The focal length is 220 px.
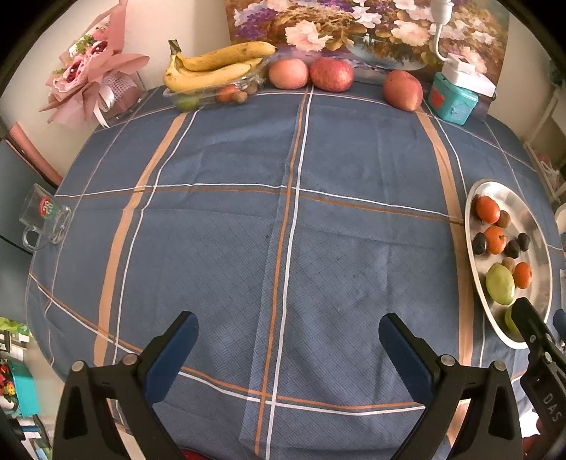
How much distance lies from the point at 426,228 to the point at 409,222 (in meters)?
0.02

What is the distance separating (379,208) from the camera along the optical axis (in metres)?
0.21

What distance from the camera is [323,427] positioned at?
0.14m

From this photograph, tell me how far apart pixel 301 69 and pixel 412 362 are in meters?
0.41

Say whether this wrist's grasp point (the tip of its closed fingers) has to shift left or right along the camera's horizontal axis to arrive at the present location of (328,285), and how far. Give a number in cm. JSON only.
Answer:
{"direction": "right", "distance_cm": 3.8}

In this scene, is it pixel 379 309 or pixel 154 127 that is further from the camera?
pixel 154 127

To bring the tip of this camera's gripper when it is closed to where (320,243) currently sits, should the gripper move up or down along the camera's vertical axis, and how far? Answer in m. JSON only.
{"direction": "up", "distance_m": 0.039}

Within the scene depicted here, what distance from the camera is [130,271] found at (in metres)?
0.21

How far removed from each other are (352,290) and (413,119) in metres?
0.30

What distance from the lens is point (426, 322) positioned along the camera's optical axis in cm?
16.9

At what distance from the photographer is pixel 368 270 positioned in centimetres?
19.3

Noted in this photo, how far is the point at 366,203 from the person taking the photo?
21.7cm

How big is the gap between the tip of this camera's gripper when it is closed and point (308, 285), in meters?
0.07

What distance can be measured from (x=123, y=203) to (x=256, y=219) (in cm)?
21.3

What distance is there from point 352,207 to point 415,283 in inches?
4.04

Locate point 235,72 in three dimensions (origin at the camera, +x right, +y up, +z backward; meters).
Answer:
(-0.081, 0.280, -0.254)

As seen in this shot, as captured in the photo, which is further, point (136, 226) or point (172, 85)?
point (172, 85)

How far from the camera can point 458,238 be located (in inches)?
7.66

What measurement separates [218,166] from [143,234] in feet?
0.41

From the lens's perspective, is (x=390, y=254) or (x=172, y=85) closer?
(x=390, y=254)

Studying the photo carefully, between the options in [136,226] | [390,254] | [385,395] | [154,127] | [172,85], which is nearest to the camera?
[385,395]

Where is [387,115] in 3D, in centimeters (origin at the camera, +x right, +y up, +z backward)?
(15.8, 20.9, -26.6)

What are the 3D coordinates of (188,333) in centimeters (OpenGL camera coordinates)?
(-4.6, -4.0, -8.9)

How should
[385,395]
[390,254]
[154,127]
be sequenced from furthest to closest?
1. [154,127]
2. [390,254]
3. [385,395]

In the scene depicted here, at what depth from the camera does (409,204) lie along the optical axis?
213 mm

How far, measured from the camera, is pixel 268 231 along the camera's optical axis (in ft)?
0.70

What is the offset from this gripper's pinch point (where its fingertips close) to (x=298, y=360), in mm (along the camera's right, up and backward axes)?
(11, -60, -37)
